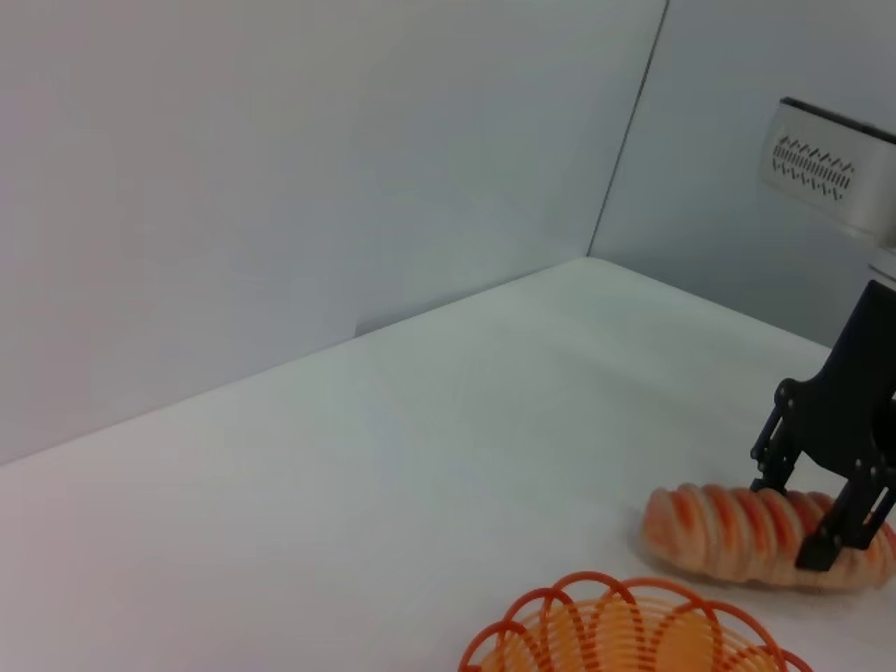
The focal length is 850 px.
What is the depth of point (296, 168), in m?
0.492
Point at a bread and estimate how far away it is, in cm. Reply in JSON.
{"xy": [730, 529], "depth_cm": 42.1}
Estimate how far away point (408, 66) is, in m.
0.534
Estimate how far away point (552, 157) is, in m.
0.750
